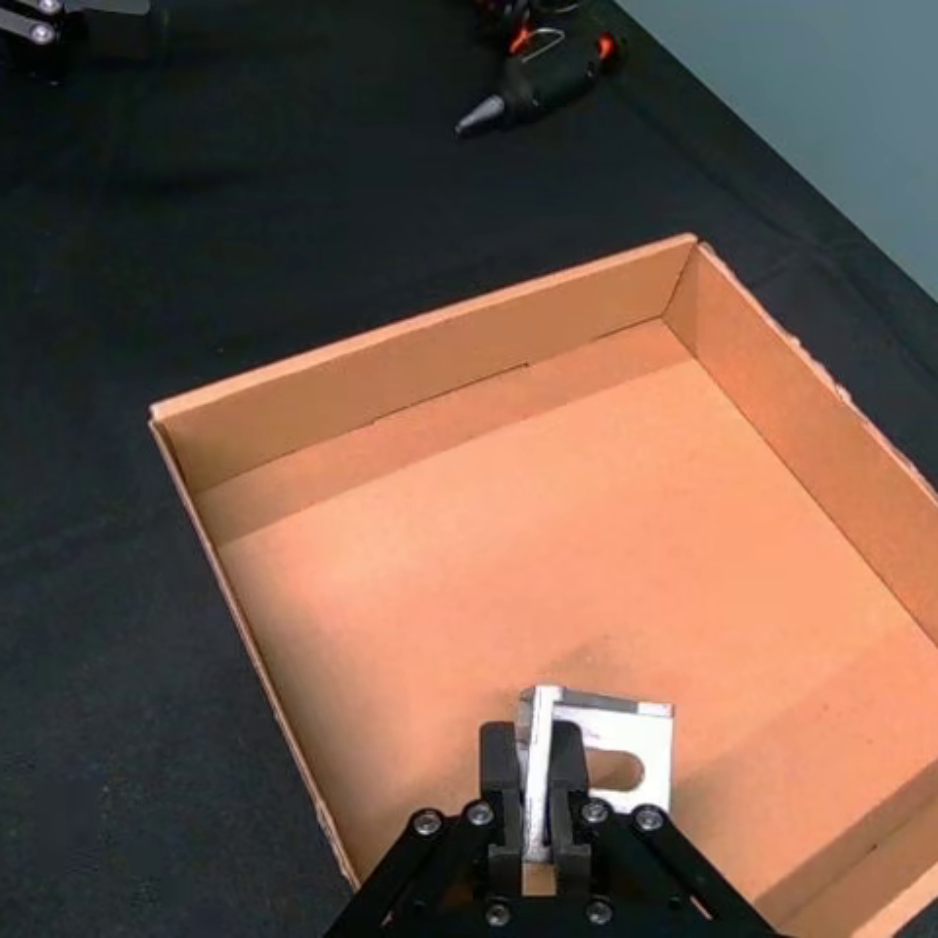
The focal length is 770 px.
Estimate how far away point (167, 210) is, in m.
0.309
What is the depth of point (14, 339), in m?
0.266
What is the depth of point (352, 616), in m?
0.231
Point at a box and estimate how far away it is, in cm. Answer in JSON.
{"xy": [583, 477], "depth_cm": 26.9}
